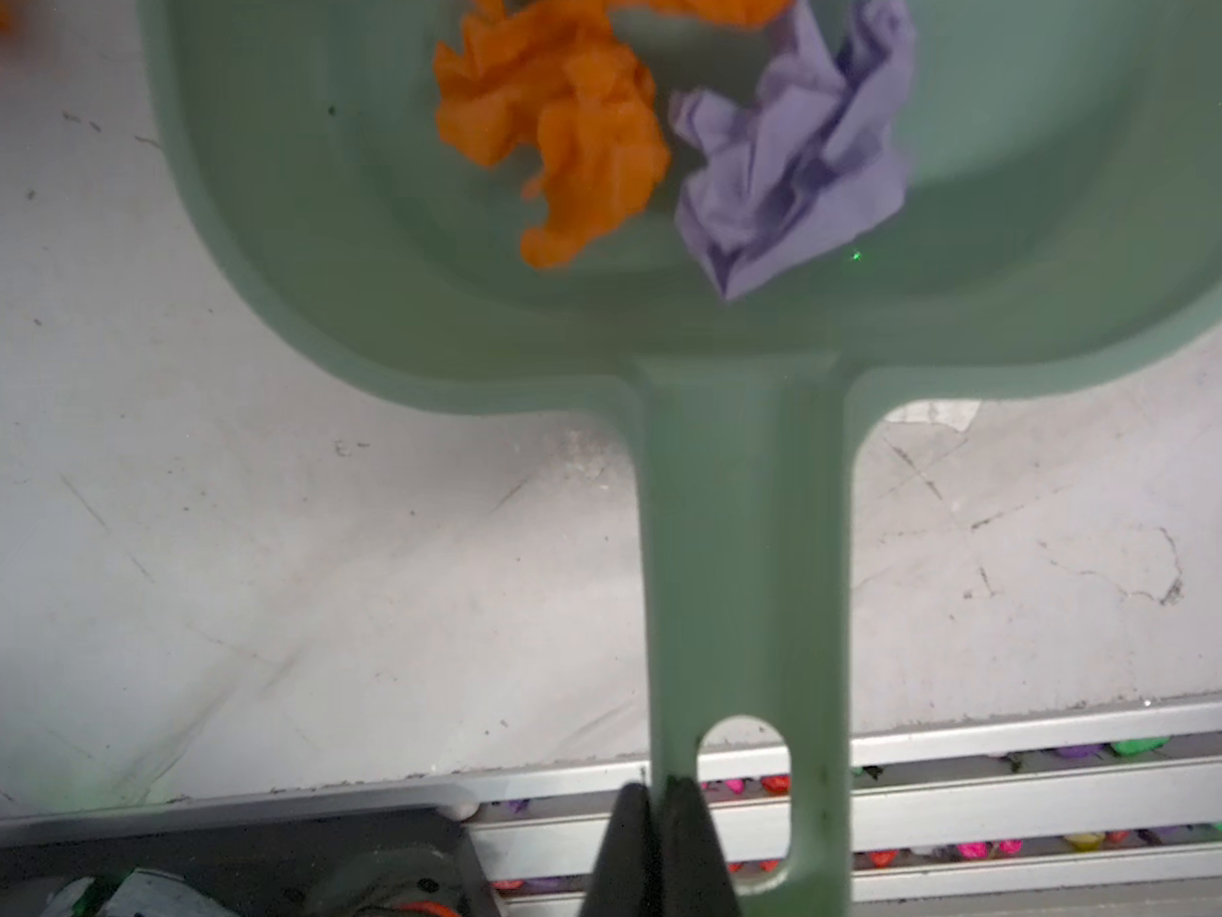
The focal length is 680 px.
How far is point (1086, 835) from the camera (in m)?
0.18
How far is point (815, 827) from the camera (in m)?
0.09
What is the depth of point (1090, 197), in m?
0.10
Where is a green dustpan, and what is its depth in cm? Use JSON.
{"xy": [1154, 0], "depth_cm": 9.8}
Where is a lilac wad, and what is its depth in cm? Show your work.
Position in the image: (805, 176)
Endpoints: (680, 197), (913, 53)
Apparent size = √((913 - 680)² + (197 - 53)²) = 274 px
True size ≈ 3.8 cm
Distance from the camera = focal length × true size / apparent size = 680 × 3.8 / 274 = 9.4 cm
